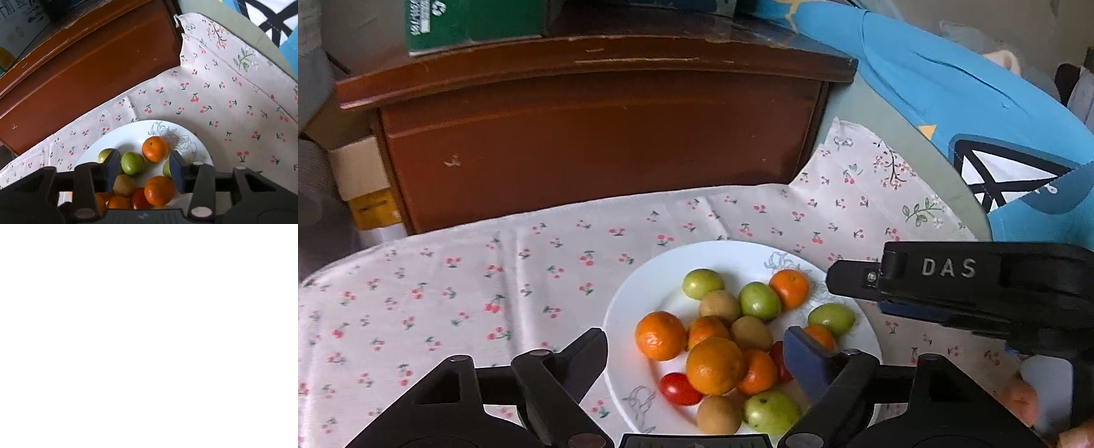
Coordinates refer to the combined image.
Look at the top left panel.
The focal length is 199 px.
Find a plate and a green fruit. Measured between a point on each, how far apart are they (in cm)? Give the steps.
Plate: pixel (134, 131), depth ≈ 28.6 cm
Green fruit: pixel (132, 164), depth ≈ 23.1 cm
Difference across the image ≈ 3.3 cm
Depth difference = 28.6 - 23.1 = 5.5 cm
Straight-line distance = √(difference across the image² + depth difference²) = √(3.3² + 5.5²) = 6.4 cm
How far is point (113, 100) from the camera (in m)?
0.370
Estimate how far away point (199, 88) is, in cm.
30.5
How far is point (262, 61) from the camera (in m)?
0.163
